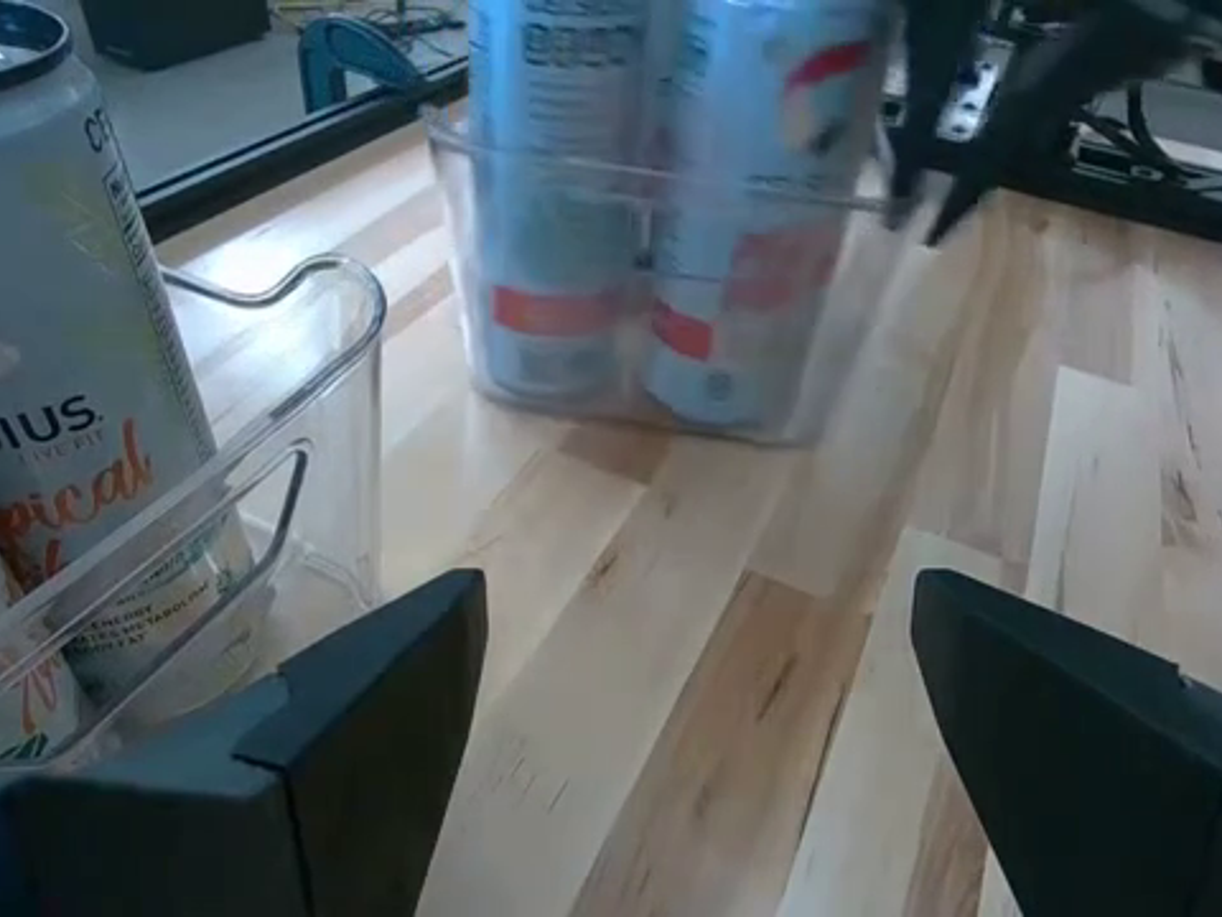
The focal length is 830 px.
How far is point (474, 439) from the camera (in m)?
0.315
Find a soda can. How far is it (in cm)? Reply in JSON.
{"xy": [556, 49], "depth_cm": 24.1}
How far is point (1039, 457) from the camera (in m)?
0.335
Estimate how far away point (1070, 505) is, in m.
0.314
